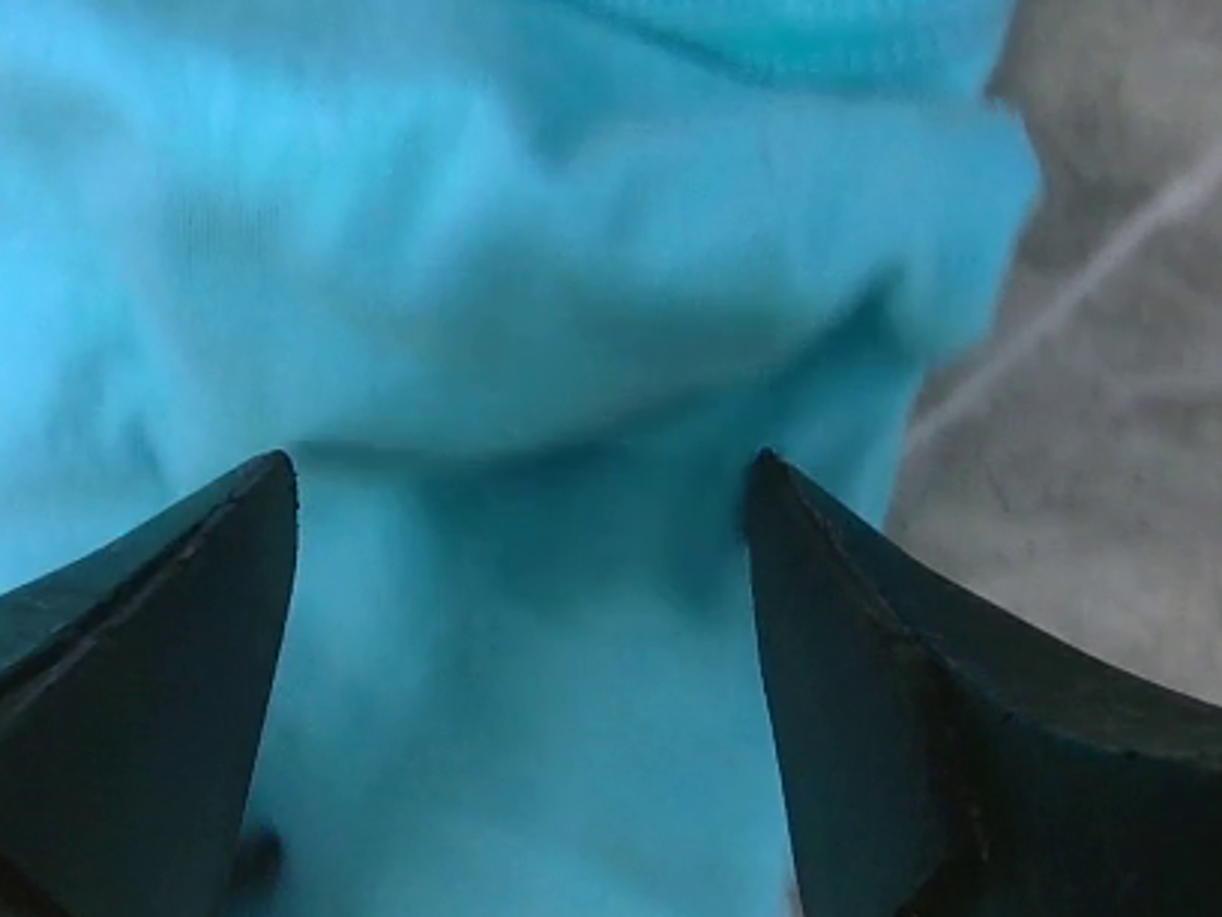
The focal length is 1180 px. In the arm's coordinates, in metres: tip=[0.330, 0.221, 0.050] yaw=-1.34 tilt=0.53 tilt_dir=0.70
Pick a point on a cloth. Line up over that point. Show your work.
Cloth: pixel (531, 157)
Spot straight below the gripper: (528, 468)
Gap right in the image ≈ 0.005 m
Gap up in the image ≈ 0.045 m
Image right, in the arm's axes = (cos(yaw), sin(yaw)) = (cos(-1.34), sin(-1.34)) = (0.229, -0.973)
Image up, in the arm's axes = (-sin(yaw), cos(yaw)) = (0.973, 0.229)
Move = gap right · image right + gap up · image up = 0.005 · (0.229, -0.973) + 0.045 · (0.973, 0.229) = (0.045, 0.005) m
New position = tip + move = (0.330, 0.221) + (0.045, 0.005) = (0.375, 0.226) m
Distance to move = √(0.045² + 0.005²) = 0.045 m
Lined up already (within 0.02 m)? 0.045 ≥ 0.02, so no
